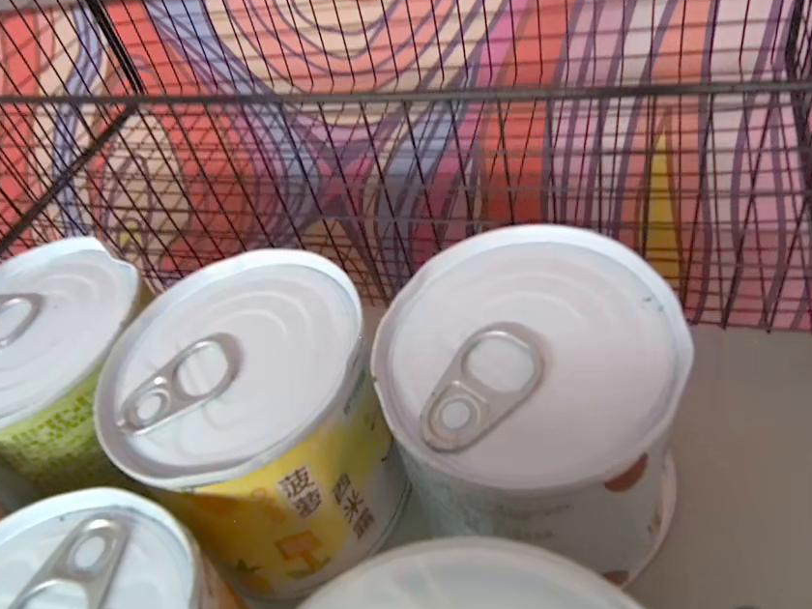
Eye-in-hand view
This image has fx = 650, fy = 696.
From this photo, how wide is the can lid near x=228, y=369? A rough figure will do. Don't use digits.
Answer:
Seven centimetres
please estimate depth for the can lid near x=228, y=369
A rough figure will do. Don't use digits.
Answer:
Seventeen centimetres
